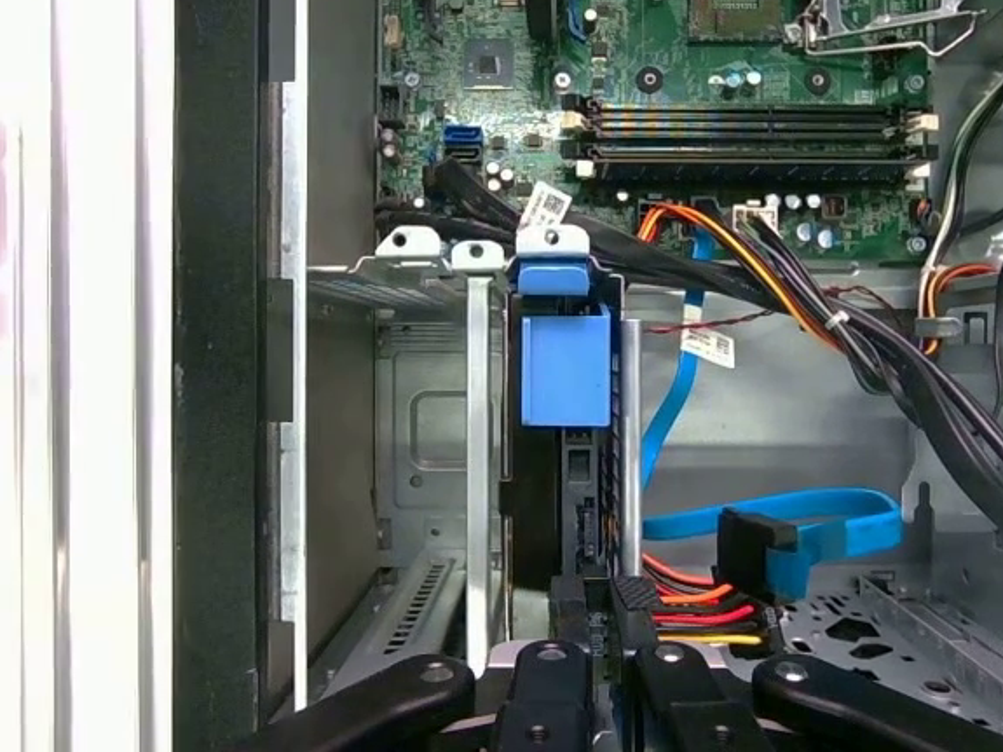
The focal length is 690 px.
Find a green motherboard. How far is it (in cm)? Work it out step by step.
Pixel: (681, 6)
Endpoints: (381, 79), (928, 90)
Size in pixels = sqrt((928 - 381)**2 + (90 - 79)**2) = 547 px
True size ~ 24.5 cm
Depth = focal length * true size / size in pixels = 690 * 24.5 / 547 = 30.9 cm
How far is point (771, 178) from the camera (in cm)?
30.3
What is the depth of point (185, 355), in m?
0.148
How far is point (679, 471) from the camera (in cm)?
32.5
